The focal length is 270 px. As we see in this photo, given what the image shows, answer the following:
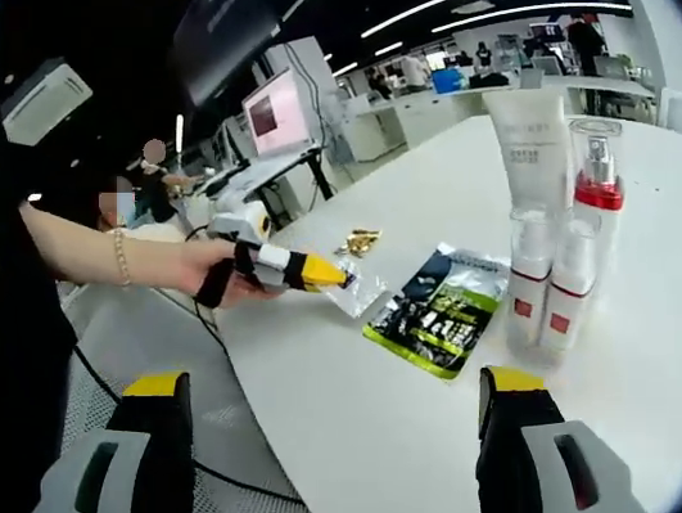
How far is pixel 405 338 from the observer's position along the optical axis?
9.81 inches

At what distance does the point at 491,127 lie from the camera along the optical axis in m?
0.74

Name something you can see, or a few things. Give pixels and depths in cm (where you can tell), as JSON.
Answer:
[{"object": "red collar", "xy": [597, 197]}, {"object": "tall white tube", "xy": [528, 148], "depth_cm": 14.6}, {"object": "black-and-green pouch", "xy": [442, 315], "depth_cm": 25.0}, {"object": "white table", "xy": [351, 441], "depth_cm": 18.2}, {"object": "lit monitor", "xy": [272, 115], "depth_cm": 74.7}, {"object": "small clear packet", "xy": [370, 295]}]

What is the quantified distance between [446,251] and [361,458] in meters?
0.26

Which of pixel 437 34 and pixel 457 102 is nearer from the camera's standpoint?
pixel 457 102

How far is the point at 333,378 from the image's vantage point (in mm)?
244

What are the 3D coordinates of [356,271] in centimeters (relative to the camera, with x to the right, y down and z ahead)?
(1.8, 1.8, 31.6)

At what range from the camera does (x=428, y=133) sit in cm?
259.5

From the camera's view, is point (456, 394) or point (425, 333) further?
point (425, 333)

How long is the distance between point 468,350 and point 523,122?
0.607 ft

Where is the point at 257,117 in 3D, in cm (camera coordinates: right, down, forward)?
(-28.4, -47.8, 81.8)

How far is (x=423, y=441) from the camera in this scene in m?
0.16

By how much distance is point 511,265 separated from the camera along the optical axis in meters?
0.16

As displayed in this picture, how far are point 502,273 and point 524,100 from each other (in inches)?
7.24

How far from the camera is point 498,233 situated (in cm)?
31.8

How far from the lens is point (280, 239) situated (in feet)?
1.98

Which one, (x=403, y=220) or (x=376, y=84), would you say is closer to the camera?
(x=403, y=220)

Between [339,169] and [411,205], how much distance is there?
11.809 feet
